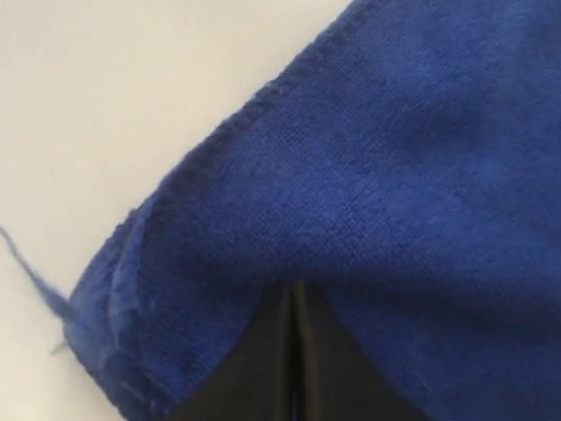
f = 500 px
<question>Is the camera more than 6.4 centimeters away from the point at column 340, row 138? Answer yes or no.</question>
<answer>Yes.</answer>
